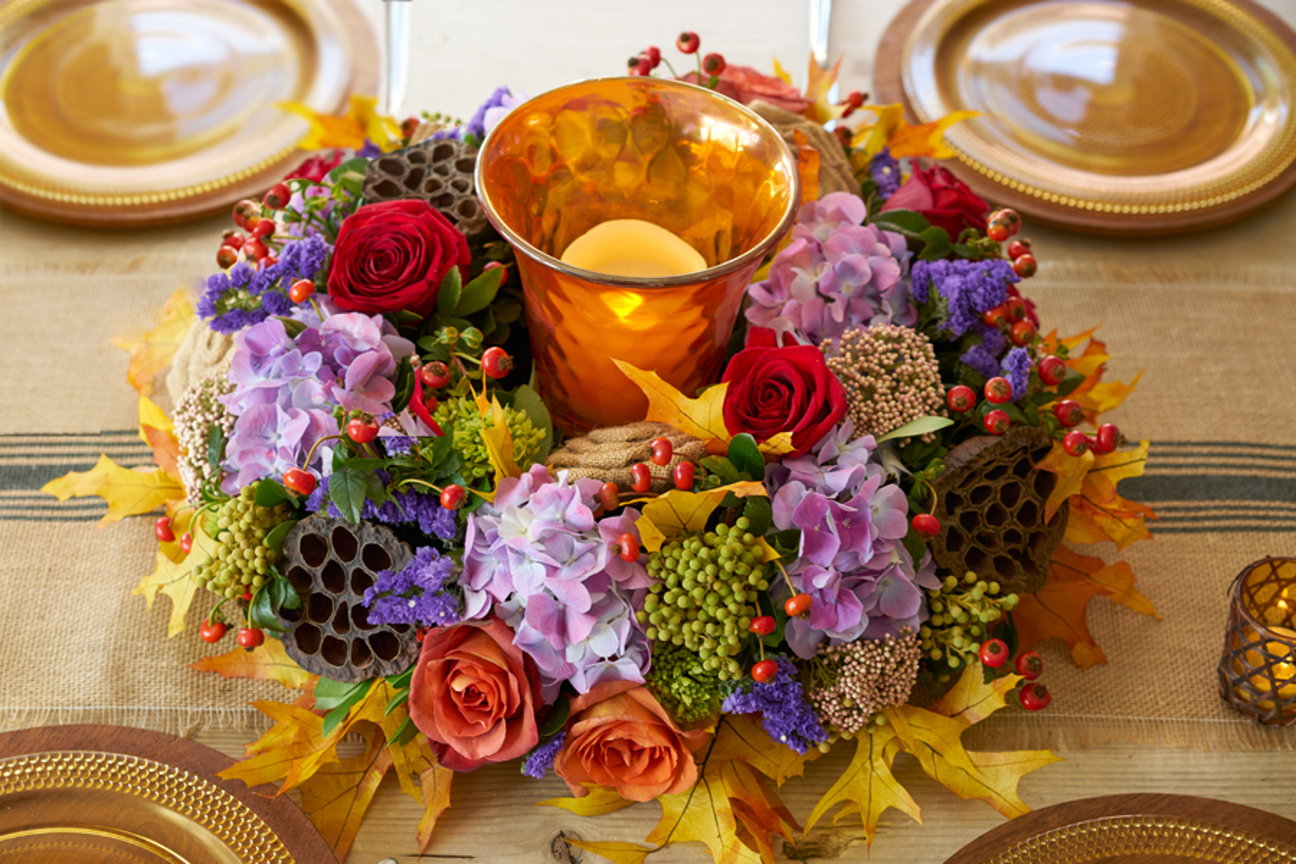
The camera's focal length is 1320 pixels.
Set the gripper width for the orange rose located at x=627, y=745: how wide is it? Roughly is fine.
60 millimeters

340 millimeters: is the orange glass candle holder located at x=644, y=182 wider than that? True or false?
false

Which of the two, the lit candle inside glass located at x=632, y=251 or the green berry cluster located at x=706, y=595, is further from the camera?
the lit candle inside glass

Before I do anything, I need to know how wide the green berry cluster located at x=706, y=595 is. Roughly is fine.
58 millimeters

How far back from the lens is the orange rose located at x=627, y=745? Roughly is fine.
600 millimeters

